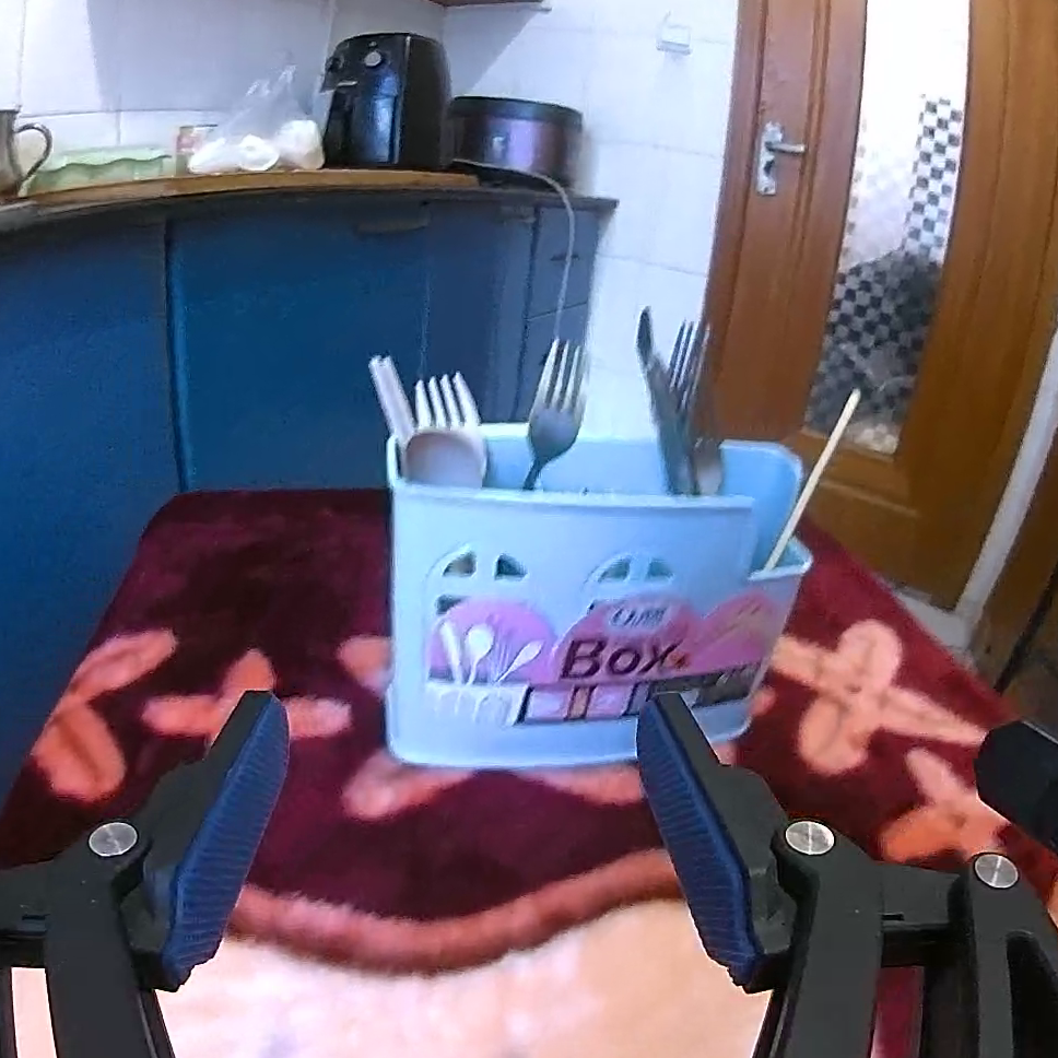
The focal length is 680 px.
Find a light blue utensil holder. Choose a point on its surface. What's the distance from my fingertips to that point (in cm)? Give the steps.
Where the fingertips would meet: at (467, 704), depth ≈ 13.1 cm
Light blue utensil holder: at (545, 610), depth ≈ 26.2 cm
Forward = object depth - fingertip depth = 26.2 - 13.1 = 13.1 cm
Right of the fingertips ≈ 3.0 cm
Down from the fingertips ≈ -0.3 cm
Distance = √(forward² + right² + down²) = √(13.1² + 3.0² + (-0.3)²) = 13.4 cm
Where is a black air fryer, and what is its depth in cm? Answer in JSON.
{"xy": [387, 82], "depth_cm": 99.8}
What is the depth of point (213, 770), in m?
0.09
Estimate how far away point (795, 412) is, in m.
1.50
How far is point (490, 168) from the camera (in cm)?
130.4
